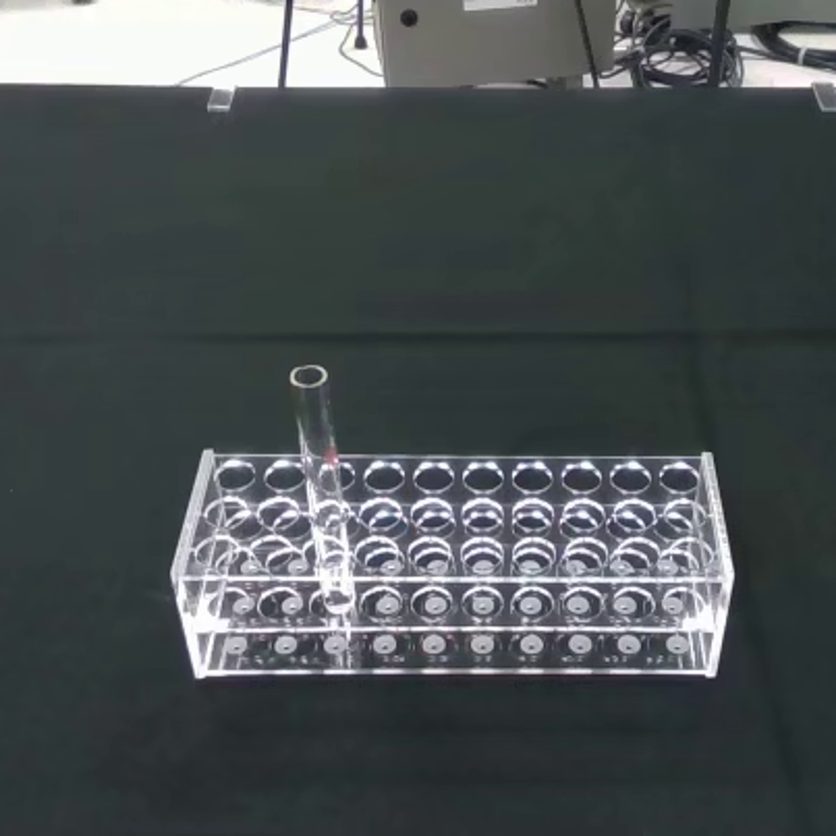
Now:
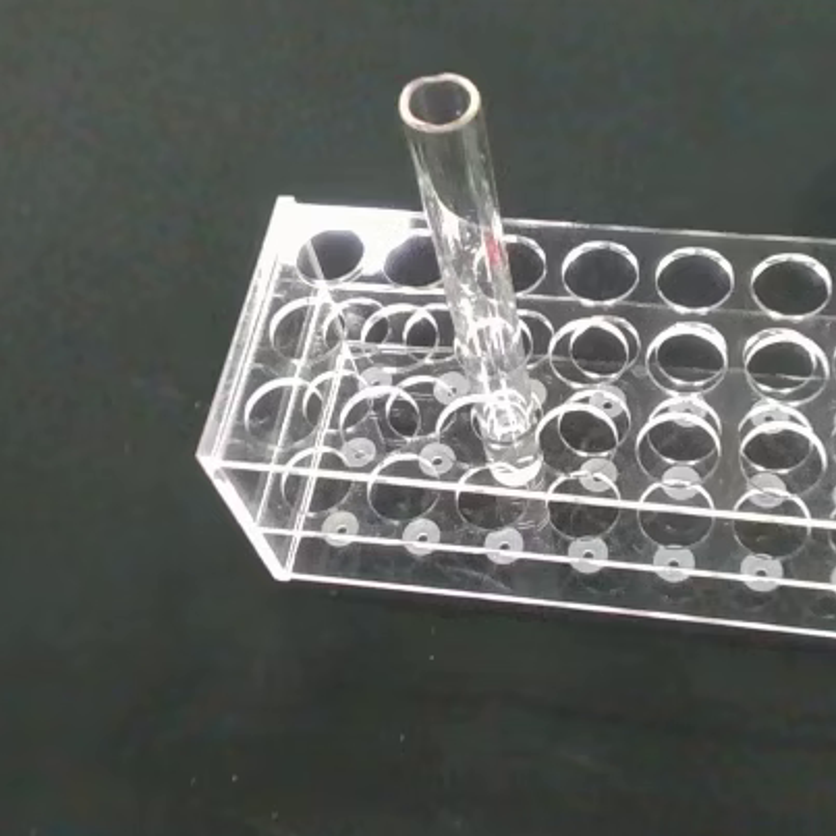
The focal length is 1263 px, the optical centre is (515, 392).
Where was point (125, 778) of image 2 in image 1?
[108, 788]
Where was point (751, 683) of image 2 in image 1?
[479, 702]
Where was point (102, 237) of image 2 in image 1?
[66, 501]
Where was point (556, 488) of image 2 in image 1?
[365, 595]
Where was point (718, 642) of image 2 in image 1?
[460, 684]
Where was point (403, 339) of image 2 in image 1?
[275, 523]
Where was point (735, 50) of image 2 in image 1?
[457, 385]
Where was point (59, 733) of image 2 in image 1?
[63, 769]
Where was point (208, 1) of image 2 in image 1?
[127, 366]
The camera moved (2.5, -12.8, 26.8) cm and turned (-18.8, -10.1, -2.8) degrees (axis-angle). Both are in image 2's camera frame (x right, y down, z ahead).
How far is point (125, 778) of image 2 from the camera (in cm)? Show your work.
In image 1: (108, 788)
Lens distortion: small
Without the rotation = (108, 788) rotated by (18.8, 10.1, 2.8) degrees = (349, 340)
Shift in y = 340 - 778 = -438 px
Pixels from centre = 340 - 392 = -52 px
Depth = (focal length · move down - pixels from centre · move ahead) / shift = (1263 · (-12.8) - (-52) · 26.8) / (-438) = (-16166.4 - (-1393.6)) / (-438) = -14772.8 / (-438) = 33.7 cm
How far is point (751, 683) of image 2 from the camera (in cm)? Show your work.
In image 1: (479, 702)
Lens distortion: small
Without the rotation = (479, 702) rotated by (18.8, 10.1, 2.8) degrees = (698, 285)
Shift in y = 285 - 683 = -398 px
Pixels from centre = 285 - 392 = -107 px
Depth = (focal length · move down - pixels from centre · move ahead) / shift = (1263 · (-12.8) - (-107) · 26.8) / (-398) = (-16166.4 - (-2867.6)) / (-398) = -13298.8 / (-398) = 33.4 cm
